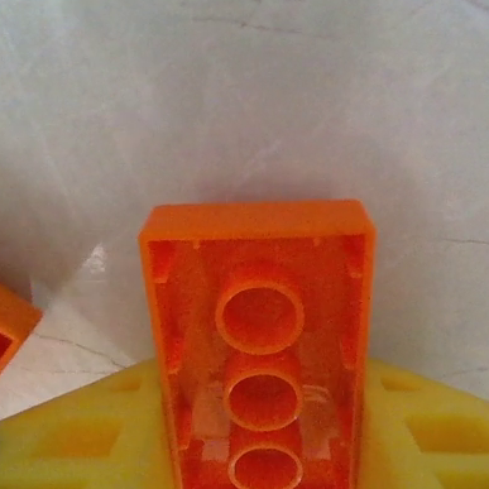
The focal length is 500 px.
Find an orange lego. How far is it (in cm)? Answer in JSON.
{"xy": [259, 286], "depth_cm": 7.0}
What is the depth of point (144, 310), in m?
0.091
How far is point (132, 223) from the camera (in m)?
0.085
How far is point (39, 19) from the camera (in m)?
0.074
